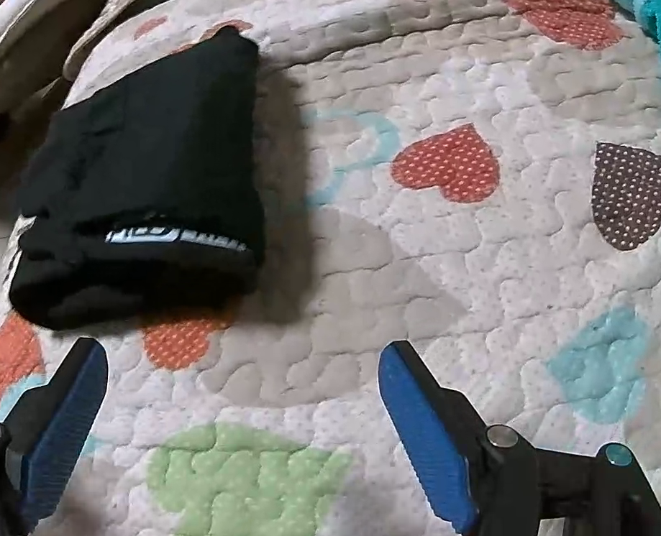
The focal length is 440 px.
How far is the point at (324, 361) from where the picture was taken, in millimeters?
210 mm
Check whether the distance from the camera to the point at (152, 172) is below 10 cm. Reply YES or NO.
NO
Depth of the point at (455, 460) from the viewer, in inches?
3.2 in
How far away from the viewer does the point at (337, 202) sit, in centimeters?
25.6 cm
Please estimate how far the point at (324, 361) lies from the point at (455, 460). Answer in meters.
0.133 m
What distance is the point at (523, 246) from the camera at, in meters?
0.216 m
